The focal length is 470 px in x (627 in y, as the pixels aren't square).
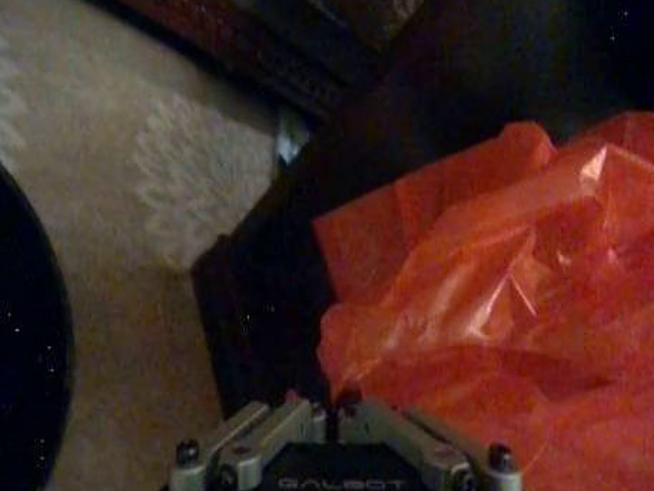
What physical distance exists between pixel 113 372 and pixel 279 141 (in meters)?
0.649

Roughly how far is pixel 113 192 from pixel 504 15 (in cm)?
53.2

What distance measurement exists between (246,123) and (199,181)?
234mm

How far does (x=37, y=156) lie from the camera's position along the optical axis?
580 millimetres

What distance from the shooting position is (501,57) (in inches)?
19.48

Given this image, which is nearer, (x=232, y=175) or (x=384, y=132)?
(x=384, y=132)

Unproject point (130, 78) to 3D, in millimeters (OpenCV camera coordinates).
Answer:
(-340, -217, 783)

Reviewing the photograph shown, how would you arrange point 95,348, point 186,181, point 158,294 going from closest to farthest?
point 95,348 → point 158,294 → point 186,181

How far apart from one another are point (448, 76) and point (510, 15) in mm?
75

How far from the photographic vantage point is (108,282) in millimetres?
581

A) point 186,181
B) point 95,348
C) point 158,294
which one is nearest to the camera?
point 95,348

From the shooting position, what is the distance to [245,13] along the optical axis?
0.871 metres

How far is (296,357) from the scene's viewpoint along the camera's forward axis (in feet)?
1.958

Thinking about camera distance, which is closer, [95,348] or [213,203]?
[95,348]

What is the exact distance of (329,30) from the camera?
1.004 metres

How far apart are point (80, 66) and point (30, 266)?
0.546m

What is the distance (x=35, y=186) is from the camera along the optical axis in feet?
1.839

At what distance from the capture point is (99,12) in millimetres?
787

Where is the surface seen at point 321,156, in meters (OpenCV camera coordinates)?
(-0.008, -0.084, 0.589)

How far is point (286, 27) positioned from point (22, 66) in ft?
1.620

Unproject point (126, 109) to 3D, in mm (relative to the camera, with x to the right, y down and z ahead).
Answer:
(-329, -167, 743)

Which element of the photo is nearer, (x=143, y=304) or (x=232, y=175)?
(x=143, y=304)

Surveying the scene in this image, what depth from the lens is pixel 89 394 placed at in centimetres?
50.0
